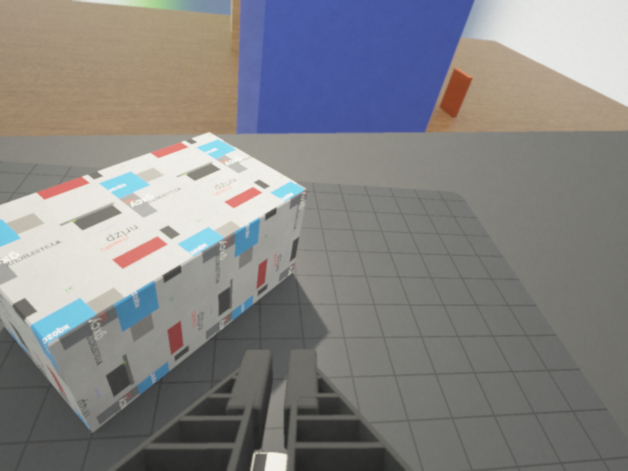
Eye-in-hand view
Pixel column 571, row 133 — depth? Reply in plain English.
23.1 in from the camera.
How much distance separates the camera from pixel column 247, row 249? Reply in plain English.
Roughly 8.2 in.
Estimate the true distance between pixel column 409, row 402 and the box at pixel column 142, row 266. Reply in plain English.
I'd say 6.3 in.
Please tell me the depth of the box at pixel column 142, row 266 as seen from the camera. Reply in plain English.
The camera is 6.5 in from the box at pixel column 142, row 266.
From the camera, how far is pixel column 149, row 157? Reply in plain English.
The camera is 9.0 in from pixel column 149, row 157.
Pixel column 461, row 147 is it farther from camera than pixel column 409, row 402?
Yes
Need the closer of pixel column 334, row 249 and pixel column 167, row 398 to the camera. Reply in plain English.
The closer one is pixel column 167, row 398.
